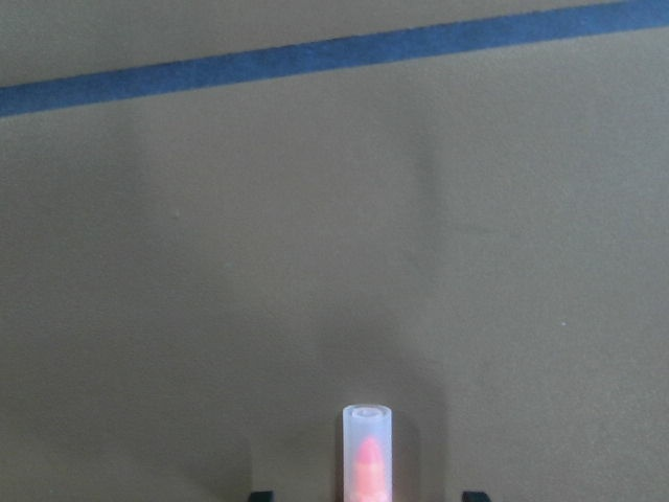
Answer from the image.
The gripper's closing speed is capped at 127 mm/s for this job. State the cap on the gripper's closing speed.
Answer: The gripper's closing speed is capped at 127 mm/s.
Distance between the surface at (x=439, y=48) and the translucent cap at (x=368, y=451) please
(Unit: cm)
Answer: 13.3cm
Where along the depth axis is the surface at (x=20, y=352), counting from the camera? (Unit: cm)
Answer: Its depth is about 16.4cm.
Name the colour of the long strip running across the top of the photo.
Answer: Blue
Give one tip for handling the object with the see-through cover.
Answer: Grip it gently around its sides so the cover doesn't crack or pop off.
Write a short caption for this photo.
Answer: A capped marker near the gripper
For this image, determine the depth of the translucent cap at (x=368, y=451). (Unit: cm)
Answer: I'd say 15.4cm.
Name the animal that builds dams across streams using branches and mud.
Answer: The beaver
